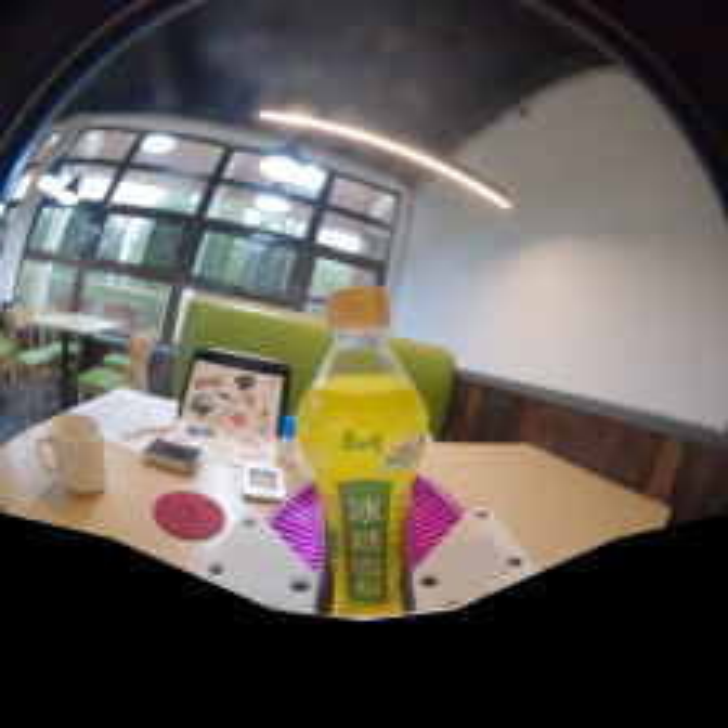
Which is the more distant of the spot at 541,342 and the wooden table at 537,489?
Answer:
The farther one is the spot at 541,342.
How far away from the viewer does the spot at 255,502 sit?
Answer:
It's 12.4 in away.
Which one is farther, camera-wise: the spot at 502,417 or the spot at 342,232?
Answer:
I think the spot at 342,232.
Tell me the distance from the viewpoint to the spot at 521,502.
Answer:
Estimated at 17.1 in.
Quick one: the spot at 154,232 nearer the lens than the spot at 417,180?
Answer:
Yes
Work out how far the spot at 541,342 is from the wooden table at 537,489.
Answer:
Approximately 31.5 in.
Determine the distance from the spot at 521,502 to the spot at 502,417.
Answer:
Approximately 27.7 in.
